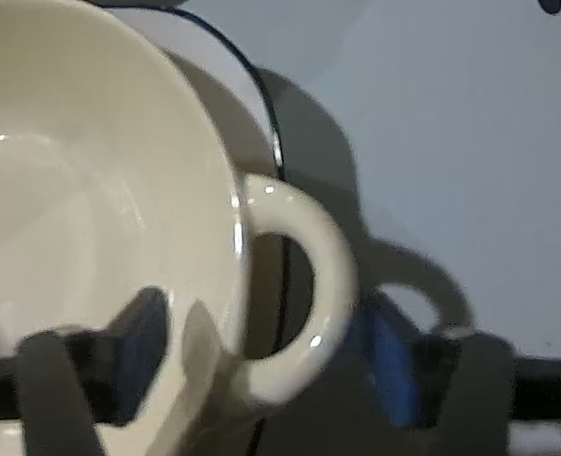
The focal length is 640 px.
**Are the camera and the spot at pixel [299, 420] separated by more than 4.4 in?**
Yes

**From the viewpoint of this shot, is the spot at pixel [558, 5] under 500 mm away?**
Yes

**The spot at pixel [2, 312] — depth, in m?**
I'd say 0.171 m.

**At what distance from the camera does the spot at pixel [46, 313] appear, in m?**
Close to 0.171 m.

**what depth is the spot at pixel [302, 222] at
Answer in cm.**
13.5 cm or so.

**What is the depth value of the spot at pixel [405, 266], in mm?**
Close to 211 mm.

